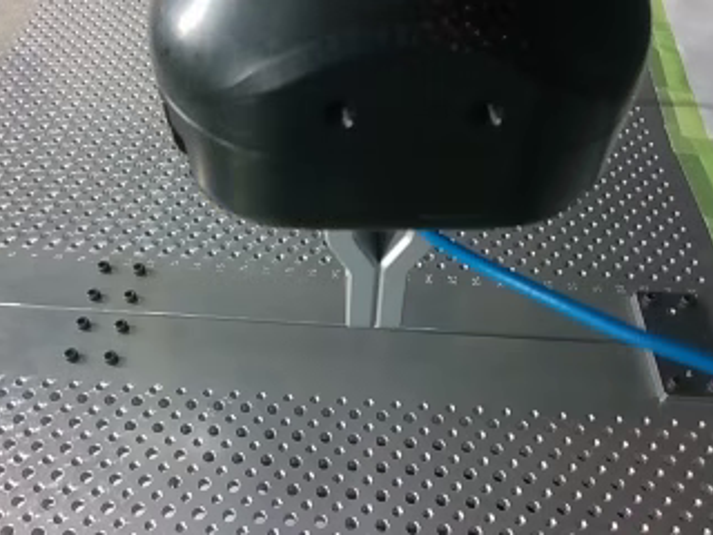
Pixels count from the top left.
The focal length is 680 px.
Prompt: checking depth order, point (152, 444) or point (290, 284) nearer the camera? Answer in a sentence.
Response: Point (152, 444) is the nearer one.

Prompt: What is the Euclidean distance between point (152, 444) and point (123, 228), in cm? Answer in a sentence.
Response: The distance is about 22.0 centimeters.

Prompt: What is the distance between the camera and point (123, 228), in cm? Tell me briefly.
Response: 60.1 centimeters, roughly.

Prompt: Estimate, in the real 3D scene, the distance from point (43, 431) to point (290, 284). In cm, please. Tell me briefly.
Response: 21.9 centimeters or so.

